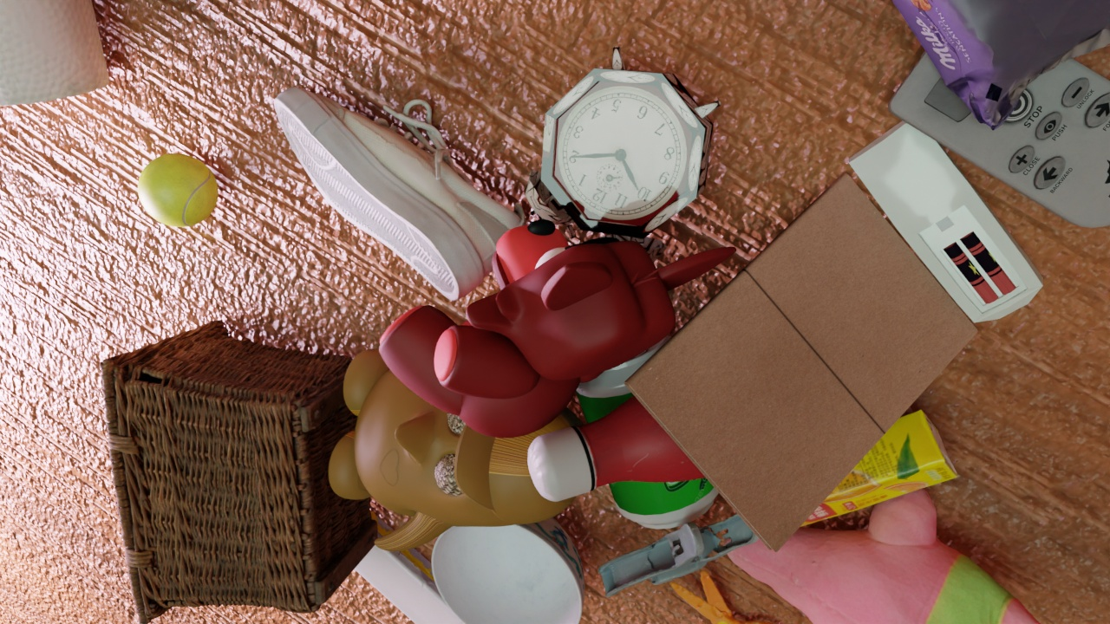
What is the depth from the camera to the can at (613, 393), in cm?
61.7
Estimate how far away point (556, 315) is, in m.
0.453
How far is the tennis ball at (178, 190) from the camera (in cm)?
71.2
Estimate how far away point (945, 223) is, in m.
0.502
